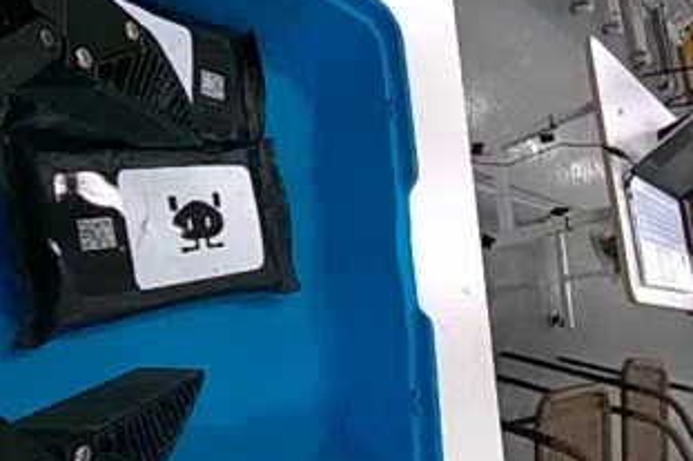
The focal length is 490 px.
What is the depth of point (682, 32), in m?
4.799
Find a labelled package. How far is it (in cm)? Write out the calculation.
Location: (152, 228)
Opposite edges: (17, 244), (288, 222)
Apparent size = sqrt((288 - 17)^2 + (244 - 222)^2) = 272 px
Actual size: about 13.1 cm
Distance from the camera = focal length * actual size / apparent size = 490 * 13.1 / 272 = 23.6 cm
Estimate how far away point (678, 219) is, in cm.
121.8
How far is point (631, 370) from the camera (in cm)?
153.9
